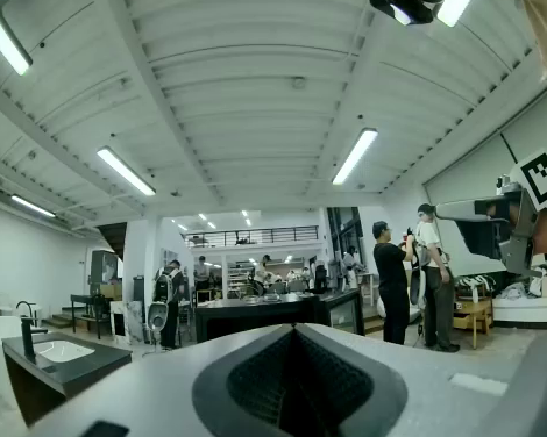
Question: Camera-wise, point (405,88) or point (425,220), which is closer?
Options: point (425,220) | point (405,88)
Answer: point (405,88)

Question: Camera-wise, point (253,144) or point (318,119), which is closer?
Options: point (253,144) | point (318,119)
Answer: point (318,119)

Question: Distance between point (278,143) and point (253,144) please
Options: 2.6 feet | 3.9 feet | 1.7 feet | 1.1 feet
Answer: 1.1 feet

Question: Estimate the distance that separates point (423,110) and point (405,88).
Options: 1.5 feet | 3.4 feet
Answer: 1.5 feet

